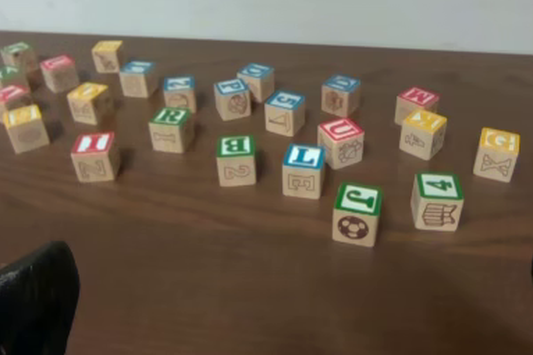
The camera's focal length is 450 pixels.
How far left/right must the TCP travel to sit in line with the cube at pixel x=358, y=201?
44 millimeters to the right

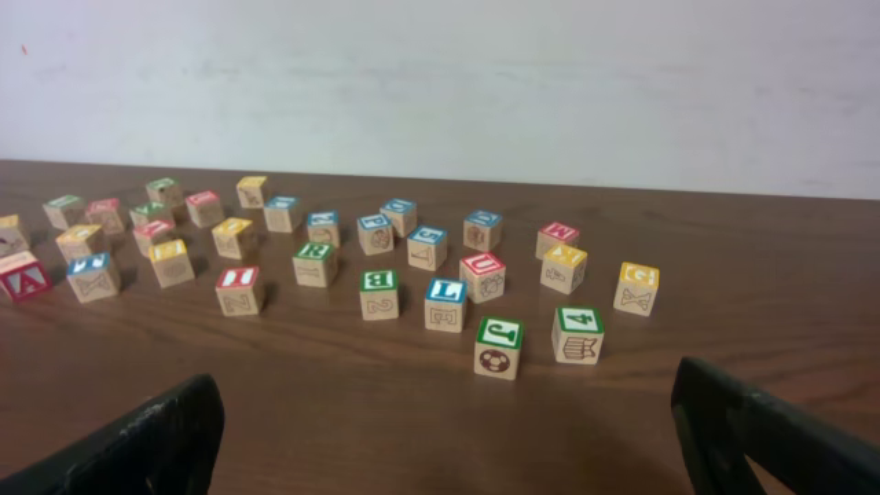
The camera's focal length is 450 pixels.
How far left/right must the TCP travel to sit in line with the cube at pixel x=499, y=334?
44 millimeters to the right

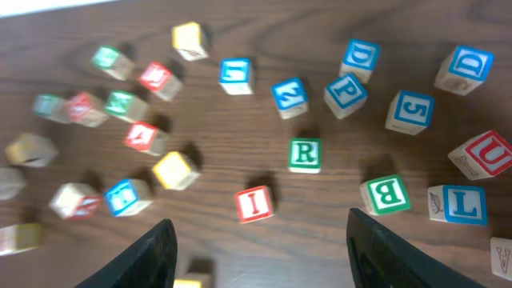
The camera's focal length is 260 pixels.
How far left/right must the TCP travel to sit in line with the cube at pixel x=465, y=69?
194 millimeters to the right

